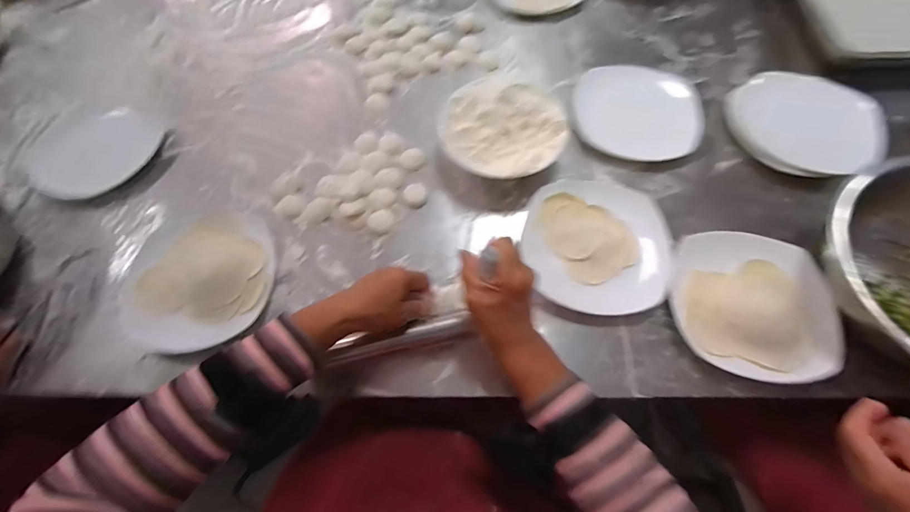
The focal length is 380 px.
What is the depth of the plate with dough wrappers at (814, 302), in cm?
46.2
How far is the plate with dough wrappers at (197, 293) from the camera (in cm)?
48.6
